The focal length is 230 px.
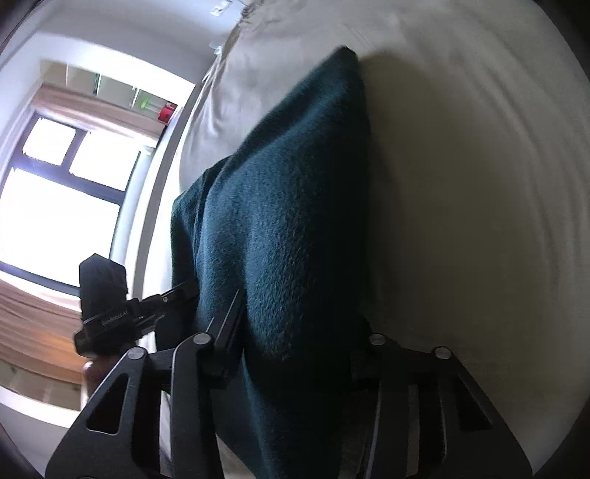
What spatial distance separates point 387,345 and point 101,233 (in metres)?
2.69

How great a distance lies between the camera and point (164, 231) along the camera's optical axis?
498 millimetres

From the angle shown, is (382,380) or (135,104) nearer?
(382,380)

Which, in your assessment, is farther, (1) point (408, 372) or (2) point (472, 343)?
(2) point (472, 343)

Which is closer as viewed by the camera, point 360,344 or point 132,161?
point 360,344

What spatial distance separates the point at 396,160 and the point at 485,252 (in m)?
0.09

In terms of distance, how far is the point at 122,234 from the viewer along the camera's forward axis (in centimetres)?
178.7

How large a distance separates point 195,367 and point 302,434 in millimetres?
62

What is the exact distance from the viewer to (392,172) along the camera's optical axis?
0.478 ft

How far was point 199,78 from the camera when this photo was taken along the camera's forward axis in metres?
1.75

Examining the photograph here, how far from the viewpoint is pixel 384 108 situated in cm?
16.0

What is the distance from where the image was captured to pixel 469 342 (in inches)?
3.45

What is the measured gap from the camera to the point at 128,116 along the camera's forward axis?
5.230ft

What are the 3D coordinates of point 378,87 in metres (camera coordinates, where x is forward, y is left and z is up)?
(0.168, -0.079, 0.141)

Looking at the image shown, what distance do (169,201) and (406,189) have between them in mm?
549

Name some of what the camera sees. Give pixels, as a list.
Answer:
- bright window (55, 191)

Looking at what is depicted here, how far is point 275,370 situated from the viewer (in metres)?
0.09

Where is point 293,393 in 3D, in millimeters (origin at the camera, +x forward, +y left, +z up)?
(84, 0, -66)
